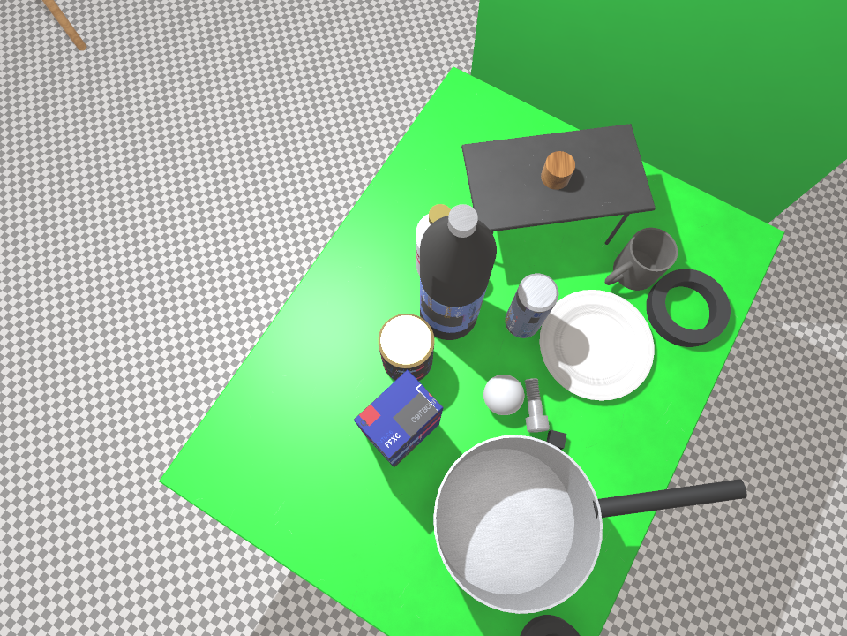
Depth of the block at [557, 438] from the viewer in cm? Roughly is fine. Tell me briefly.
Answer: 84 cm or so.
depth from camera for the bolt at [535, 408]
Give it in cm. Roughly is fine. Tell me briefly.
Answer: I'd say 84 cm.
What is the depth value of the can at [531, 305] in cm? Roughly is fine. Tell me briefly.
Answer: Somewhere near 78 cm.
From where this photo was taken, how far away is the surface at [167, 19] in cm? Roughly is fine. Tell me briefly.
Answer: 196 cm from the camera.
